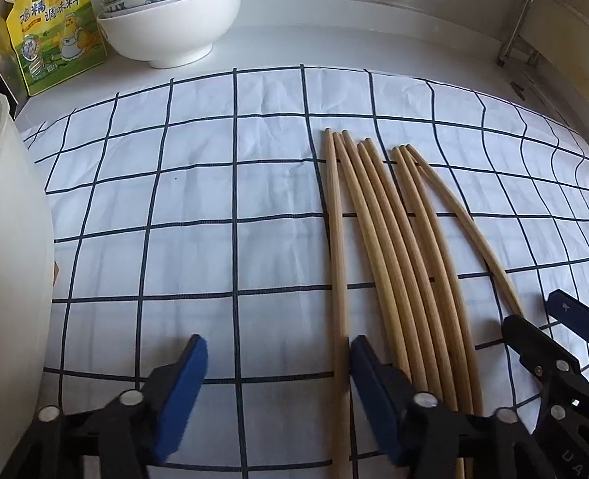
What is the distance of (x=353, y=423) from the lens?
0.106 metres

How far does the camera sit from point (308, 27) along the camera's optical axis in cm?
29.0

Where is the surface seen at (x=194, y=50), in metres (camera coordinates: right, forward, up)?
(-0.086, 0.217, 0.173)

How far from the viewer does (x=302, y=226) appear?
150 millimetres

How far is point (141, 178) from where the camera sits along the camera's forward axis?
161mm

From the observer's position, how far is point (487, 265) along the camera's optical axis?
14.7 cm

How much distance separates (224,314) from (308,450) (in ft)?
0.229

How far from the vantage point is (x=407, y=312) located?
127 millimetres

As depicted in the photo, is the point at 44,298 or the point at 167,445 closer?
the point at 167,445

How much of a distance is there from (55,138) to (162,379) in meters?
0.222

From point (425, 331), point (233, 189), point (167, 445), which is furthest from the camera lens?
point (233, 189)

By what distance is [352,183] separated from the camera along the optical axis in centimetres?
16.0

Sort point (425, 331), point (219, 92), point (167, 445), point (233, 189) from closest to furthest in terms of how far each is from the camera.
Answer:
point (167, 445), point (425, 331), point (233, 189), point (219, 92)

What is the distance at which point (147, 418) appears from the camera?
6.1 cm

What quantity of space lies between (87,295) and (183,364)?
82 millimetres

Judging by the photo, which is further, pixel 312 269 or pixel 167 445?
pixel 312 269

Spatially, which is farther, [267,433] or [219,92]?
[219,92]

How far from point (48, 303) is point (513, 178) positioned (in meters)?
0.318

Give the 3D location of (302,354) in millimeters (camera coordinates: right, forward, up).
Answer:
(4, 120, -48)

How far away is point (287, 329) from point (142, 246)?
0.086 metres

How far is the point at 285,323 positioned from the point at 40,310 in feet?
0.392

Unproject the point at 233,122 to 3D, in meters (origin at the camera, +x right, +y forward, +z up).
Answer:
(-0.039, 0.180, 0.077)

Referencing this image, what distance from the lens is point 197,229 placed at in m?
0.146
